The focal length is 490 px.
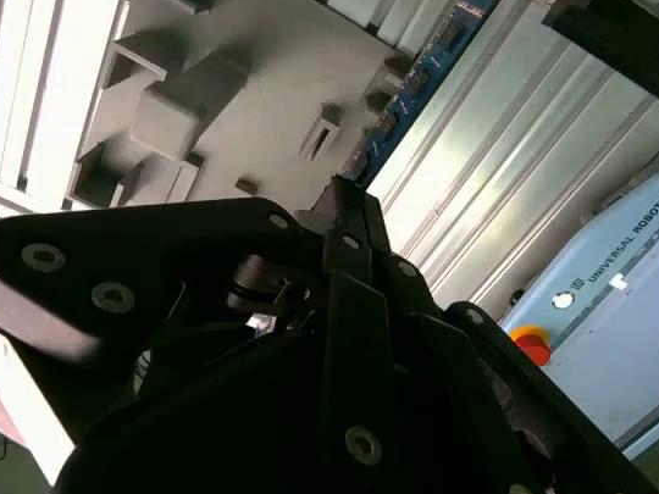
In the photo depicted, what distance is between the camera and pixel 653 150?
14.21 inches

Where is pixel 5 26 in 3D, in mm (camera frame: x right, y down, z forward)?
(-230, -157, 331)

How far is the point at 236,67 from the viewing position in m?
0.33

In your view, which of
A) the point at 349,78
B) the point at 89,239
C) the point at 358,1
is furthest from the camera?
the point at 349,78

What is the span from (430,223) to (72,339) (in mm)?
358

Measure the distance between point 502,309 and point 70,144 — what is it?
39.6cm

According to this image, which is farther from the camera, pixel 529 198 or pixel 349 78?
pixel 529 198

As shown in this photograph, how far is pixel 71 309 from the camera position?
0.07 meters

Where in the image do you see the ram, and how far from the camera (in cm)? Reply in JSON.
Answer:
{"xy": [428, 65], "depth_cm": 15.8}

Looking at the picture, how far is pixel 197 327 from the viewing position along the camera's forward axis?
4.06 inches

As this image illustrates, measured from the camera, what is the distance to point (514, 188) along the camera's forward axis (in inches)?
15.08

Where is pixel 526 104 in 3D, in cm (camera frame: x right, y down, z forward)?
(14.1, -10.2, 34.8)

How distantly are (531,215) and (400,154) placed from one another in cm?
12.0

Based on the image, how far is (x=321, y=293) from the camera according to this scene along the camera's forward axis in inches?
4.05

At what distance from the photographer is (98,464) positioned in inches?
2.17

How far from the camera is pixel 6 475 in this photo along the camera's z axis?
5.793 feet

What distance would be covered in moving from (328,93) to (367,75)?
0.03m

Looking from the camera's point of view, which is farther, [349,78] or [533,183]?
[533,183]
